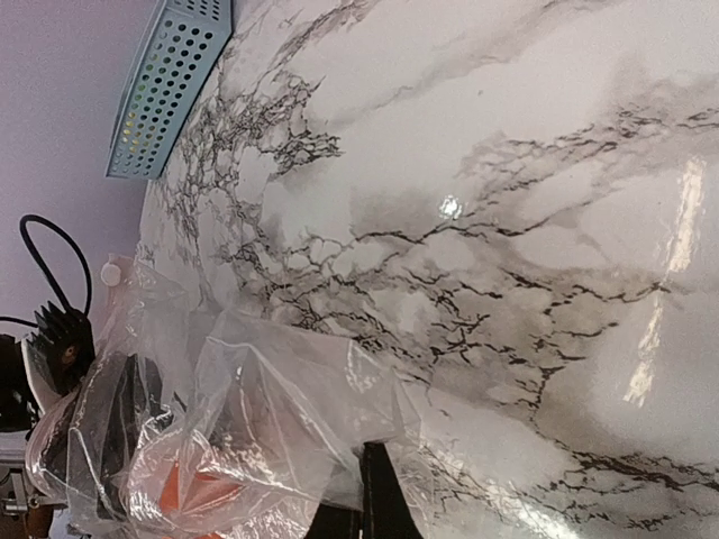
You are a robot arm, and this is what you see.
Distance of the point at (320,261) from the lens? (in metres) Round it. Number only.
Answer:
0.19
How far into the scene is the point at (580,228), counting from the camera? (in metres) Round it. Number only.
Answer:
0.10
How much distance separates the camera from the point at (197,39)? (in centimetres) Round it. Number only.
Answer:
34
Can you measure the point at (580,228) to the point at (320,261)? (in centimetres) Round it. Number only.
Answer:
12
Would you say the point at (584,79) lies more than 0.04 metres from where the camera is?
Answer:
yes
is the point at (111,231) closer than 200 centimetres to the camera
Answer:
yes
